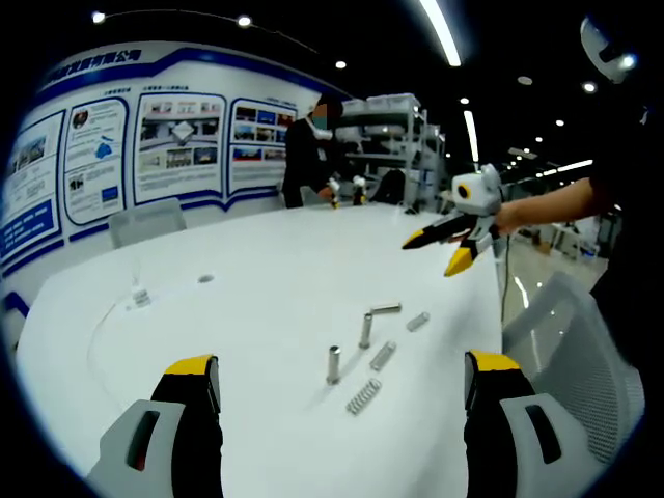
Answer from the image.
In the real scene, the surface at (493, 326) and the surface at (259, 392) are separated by 415 mm, point to point.
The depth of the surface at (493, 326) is 335 mm.
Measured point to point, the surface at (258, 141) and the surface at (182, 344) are 2431 mm apart.
